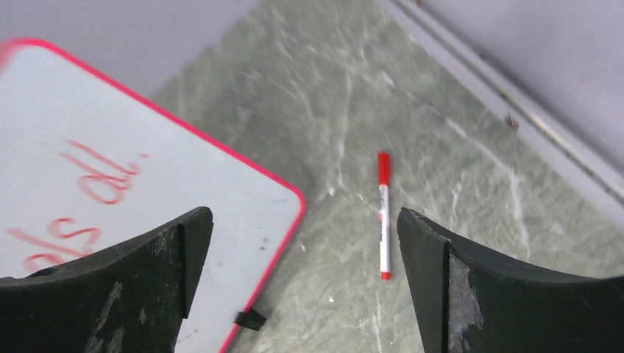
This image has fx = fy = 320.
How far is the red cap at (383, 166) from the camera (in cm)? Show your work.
Real size: about 3.8 cm
Edges: (383, 151), (383, 184)
Size in the image = 184 - 151 = 33 px
Distance from the camera = focal length * real size / size in the image = 320 * 3.8 / 33 = 36.8 cm
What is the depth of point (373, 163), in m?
0.377
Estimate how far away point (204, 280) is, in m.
0.332
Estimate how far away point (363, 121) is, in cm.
40.0
